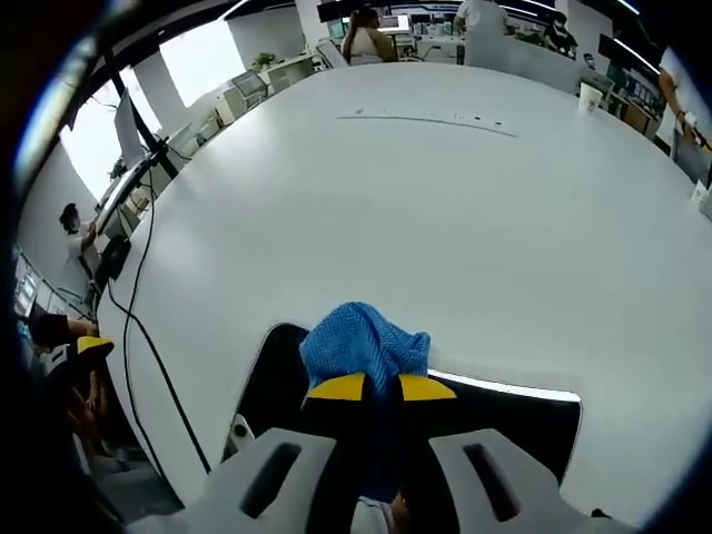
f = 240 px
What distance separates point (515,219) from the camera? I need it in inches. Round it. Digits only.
7
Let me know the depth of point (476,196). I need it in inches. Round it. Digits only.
8
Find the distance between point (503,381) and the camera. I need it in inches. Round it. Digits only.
4
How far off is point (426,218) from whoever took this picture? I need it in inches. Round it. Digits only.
8
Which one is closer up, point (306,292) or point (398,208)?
point (306,292)
